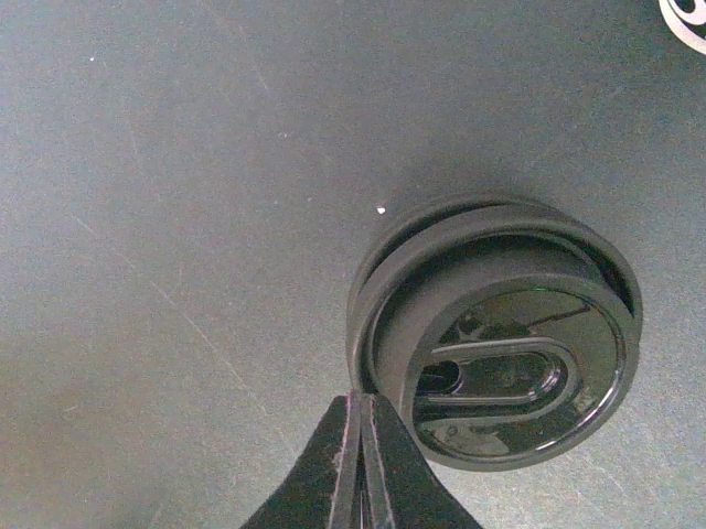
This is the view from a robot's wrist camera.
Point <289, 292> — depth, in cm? roughly 20.6 cm
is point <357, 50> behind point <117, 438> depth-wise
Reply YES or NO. NO
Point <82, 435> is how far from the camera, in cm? roughly 25.7 cm
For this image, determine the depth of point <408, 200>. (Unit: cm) roughly 18.6 cm
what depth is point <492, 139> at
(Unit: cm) roughly 17.3 cm
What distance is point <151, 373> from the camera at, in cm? roughly 23.7 cm
